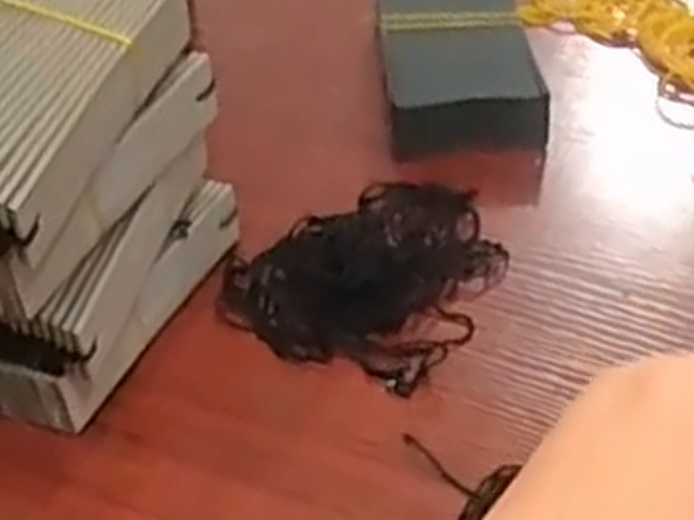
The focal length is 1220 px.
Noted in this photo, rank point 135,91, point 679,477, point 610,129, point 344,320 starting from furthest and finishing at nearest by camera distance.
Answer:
point 610,129
point 344,320
point 135,91
point 679,477

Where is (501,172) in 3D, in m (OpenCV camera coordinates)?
(0.077, -0.043, 0.599)

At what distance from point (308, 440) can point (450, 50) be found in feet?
0.757

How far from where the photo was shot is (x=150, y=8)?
45.9 cm

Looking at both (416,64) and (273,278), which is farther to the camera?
(416,64)

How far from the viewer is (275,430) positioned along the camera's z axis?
0.498 m

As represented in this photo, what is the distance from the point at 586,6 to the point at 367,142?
0.531 ft

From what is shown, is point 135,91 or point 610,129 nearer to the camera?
point 135,91

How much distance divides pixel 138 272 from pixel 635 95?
284mm

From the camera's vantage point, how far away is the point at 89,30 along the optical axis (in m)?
0.452

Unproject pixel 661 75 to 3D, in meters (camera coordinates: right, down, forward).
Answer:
(0.168, -0.098, 0.639)

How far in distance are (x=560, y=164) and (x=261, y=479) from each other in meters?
0.228

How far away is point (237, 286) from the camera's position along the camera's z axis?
55.0 centimetres

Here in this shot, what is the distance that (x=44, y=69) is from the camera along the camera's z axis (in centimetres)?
44.1

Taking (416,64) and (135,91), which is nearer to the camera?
(135,91)

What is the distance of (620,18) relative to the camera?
679mm

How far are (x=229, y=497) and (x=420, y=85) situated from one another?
0.236 metres

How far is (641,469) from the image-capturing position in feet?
0.650

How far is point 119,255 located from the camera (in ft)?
1.597

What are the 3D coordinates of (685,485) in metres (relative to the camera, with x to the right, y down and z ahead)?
(0.056, 0.037, 0.195)

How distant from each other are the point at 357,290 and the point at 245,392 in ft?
0.225

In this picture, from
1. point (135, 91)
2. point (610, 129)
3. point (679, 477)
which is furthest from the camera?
point (610, 129)

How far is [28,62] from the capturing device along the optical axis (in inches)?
17.46
